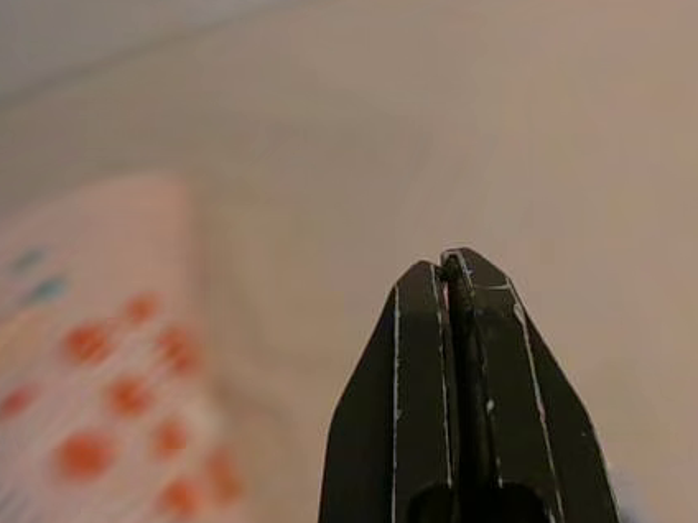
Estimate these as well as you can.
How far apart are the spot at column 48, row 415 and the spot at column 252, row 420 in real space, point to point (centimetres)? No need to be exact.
15
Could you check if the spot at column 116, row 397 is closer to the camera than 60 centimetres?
Yep
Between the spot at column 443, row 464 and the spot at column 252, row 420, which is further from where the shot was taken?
spot at column 252, row 420
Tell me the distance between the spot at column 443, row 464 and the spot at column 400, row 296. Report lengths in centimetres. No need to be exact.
3
